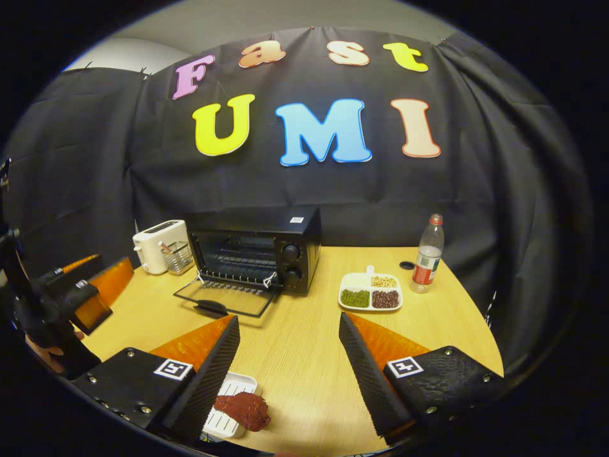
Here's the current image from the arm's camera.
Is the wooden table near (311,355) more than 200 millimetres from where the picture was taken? yes
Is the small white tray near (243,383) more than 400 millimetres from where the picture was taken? no
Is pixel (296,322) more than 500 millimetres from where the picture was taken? no
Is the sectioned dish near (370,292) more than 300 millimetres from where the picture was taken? yes
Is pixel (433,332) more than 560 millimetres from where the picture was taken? no
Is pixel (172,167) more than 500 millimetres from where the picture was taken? yes
